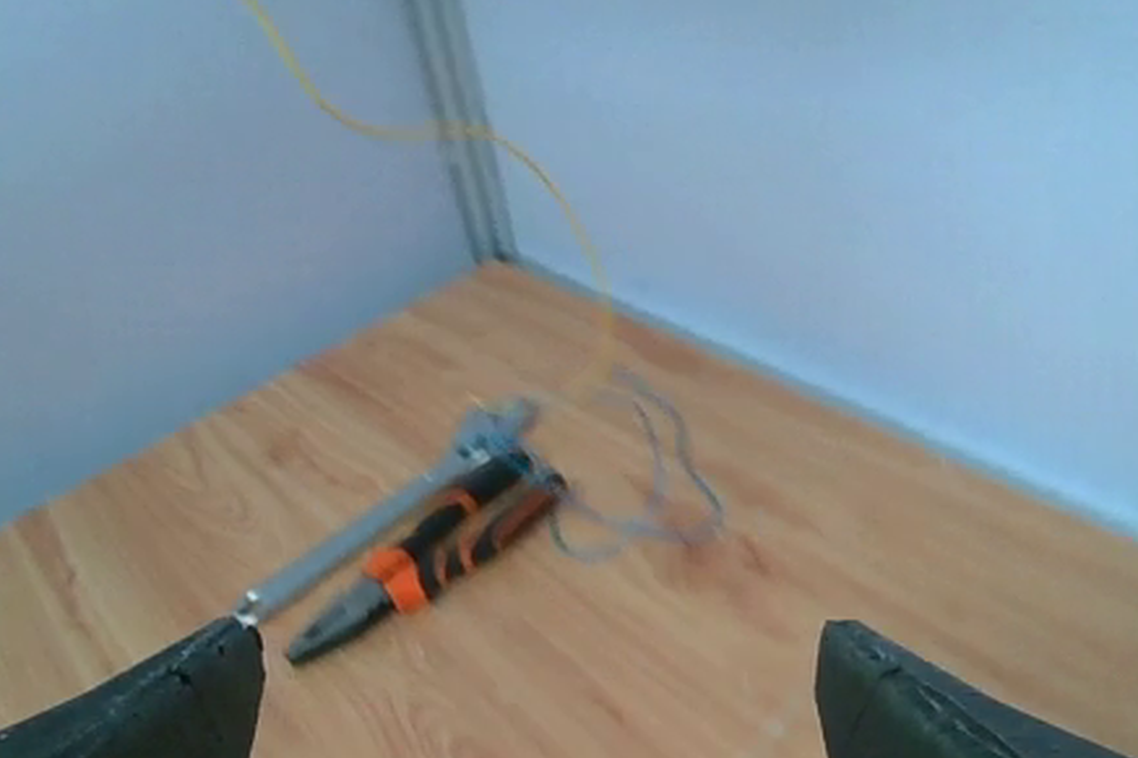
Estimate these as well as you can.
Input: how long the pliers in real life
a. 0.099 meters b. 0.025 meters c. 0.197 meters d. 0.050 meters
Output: c. 0.197 meters
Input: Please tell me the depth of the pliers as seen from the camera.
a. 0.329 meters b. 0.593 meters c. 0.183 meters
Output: b. 0.593 meters
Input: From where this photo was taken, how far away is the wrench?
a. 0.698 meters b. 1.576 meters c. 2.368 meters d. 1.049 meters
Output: a. 0.698 meters
